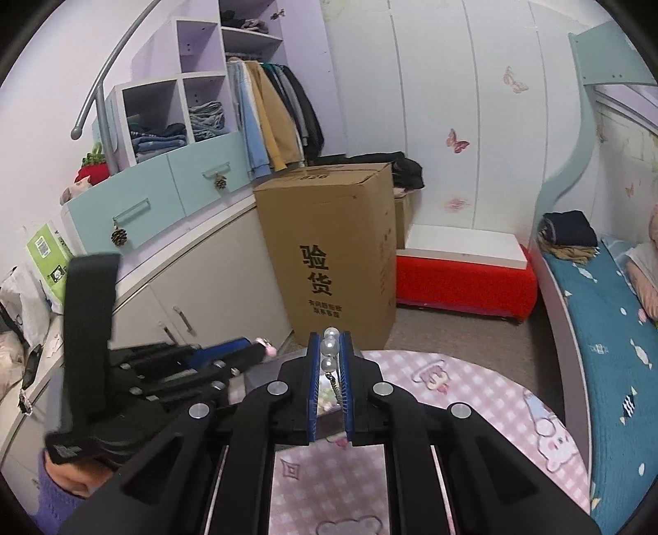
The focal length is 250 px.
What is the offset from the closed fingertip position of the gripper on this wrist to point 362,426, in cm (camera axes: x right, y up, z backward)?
(0.9, -0.9, 6.2)

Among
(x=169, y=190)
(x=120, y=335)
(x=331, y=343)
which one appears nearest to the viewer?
(x=331, y=343)

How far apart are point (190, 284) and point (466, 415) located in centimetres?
80.6

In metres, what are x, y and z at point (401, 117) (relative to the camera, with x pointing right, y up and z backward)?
(0.370, 0.824, -1.106)

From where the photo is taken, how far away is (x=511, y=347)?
39.87 inches

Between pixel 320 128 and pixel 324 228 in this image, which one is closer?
pixel 324 228

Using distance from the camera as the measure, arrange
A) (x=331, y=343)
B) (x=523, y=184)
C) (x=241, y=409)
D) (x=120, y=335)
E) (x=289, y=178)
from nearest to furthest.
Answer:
(x=241, y=409), (x=331, y=343), (x=120, y=335), (x=289, y=178), (x=523, y=184)

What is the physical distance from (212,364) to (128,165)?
763 mm

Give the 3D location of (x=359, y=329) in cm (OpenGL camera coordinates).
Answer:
(12.4, -22.3, -105.3)

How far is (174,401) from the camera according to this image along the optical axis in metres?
0.10

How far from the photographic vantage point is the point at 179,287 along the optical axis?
0.67 metres

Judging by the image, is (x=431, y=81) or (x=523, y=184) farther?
(x=523, y=184)

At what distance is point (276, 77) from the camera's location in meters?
0.91

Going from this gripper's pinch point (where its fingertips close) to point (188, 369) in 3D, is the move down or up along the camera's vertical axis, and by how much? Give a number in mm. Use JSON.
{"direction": "down", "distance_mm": 35}

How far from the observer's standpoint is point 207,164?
2.579ft

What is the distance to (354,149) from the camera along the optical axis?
1.31m

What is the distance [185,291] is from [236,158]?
0.56m

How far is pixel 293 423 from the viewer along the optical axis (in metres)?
0.07

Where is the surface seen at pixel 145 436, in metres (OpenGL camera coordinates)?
(-0.081, -0.070, -0.072)

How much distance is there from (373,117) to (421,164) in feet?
1.19

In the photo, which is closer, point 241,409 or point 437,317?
point 241,409

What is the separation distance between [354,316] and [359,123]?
1014mm

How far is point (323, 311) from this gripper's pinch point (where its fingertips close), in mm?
958

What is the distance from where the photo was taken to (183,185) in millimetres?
718

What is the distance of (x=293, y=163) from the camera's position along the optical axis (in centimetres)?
108.2

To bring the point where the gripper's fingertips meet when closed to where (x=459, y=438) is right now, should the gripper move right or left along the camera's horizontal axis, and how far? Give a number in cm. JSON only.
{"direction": "right", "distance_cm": 3.6}

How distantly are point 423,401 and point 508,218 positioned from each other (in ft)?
4.37
